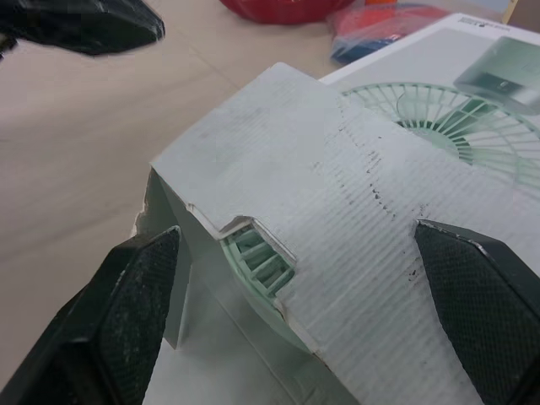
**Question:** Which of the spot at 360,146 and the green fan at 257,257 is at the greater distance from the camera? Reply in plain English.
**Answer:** The spot at 360,146 is the farther one.

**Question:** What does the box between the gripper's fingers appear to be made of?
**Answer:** The box appears to be made of cardboard.

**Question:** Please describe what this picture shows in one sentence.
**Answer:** Dark gripper fingers surround a box with a torn opening that reveals a pale green slatted part, with a picture of a fan on a surface behind it and red items in the background.

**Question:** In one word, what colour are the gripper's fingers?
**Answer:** Black

